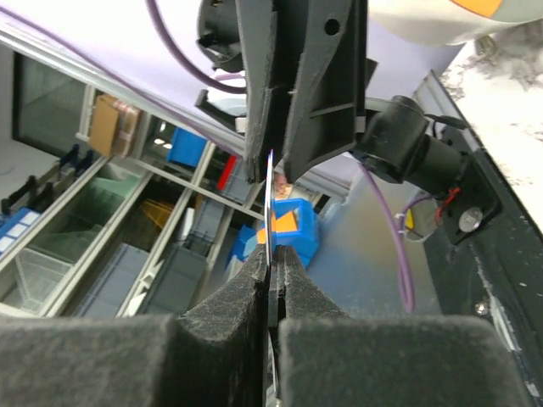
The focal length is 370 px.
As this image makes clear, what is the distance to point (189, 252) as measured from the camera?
231.7 cm

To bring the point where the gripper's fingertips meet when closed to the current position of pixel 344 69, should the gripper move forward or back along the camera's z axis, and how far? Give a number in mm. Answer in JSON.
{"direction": "forward", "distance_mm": 45}

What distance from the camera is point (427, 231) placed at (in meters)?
0.464

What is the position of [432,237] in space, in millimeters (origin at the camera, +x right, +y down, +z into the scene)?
(201, 43, 447)

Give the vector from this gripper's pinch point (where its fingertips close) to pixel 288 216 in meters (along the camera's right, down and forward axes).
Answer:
(0.038, 0.011, 0.712)

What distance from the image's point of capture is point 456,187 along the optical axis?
0.429 meters

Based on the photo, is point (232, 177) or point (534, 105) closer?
point (534, 105)

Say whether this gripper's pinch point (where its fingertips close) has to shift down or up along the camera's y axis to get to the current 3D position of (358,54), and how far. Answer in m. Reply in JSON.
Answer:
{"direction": "up", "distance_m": 0.102}

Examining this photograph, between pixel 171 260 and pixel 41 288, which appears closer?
pixel 41 288

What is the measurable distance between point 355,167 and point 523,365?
58.1cm

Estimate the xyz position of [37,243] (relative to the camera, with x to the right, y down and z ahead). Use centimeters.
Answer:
(-129.8, 22.5, 210.4)

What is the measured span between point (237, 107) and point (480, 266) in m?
0.371

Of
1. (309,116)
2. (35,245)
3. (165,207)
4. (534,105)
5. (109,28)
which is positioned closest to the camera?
(309,116)

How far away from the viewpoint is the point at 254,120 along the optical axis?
161 millimetres

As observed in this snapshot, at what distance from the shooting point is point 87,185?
8.148 feet

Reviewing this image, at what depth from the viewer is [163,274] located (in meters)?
2.174

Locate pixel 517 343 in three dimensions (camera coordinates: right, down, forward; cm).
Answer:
(20.0, 11.4, 28.4)

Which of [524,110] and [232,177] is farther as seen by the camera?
[232,177]

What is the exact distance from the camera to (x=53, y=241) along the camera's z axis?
2165mm

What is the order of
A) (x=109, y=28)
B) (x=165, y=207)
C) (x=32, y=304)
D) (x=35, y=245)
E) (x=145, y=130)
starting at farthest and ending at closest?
(x=165, y=207), (x=145, y=130), (x=35, y=245), (x=32, y=304), (x=109, y=28)

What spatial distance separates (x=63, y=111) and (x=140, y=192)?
0.942 metres

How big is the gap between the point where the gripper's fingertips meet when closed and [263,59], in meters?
0.090

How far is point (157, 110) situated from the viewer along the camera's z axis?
740 mm

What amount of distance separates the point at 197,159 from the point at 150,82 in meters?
1.780

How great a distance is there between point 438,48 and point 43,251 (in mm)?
2211

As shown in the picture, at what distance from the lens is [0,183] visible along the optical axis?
257.9 cm

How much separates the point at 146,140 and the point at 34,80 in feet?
3.258
